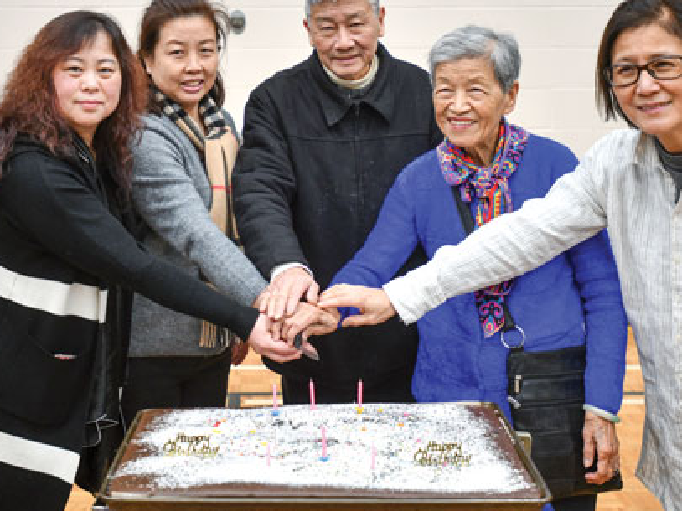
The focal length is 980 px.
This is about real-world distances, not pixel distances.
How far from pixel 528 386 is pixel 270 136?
0.80 meters

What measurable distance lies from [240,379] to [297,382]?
2800mm

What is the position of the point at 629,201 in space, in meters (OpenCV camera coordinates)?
(0.49, -0.09, 1.64)

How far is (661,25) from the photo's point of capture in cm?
150

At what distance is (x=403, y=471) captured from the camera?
1.50 meters

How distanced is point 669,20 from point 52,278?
1135 mm

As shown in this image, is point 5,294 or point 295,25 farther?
point 295,25

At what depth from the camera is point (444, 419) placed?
1721 mm

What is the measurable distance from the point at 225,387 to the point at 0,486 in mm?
680

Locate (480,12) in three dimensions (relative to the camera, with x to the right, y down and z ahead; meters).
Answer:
(0.80, -1.39, 5.61)

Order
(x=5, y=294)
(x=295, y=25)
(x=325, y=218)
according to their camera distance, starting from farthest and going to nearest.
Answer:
(x=295, y=25), (x=325, y=218), (x=5, y=294)

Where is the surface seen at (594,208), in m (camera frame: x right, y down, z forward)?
(0.45, -0.08, 1.74)

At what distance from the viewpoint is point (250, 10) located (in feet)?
18.5

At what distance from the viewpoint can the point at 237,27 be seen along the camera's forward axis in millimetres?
5654

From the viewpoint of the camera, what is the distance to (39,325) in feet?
5.81

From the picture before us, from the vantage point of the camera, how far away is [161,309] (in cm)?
215

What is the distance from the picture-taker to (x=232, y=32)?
568 cm

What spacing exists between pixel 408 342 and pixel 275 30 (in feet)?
12.6

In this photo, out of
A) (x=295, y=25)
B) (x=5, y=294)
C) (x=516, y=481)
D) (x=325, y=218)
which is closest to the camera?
(x=516, y=481)

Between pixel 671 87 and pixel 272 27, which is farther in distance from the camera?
pixel 272 27

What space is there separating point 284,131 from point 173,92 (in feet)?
0.91

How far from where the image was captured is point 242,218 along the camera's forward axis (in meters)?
2.07
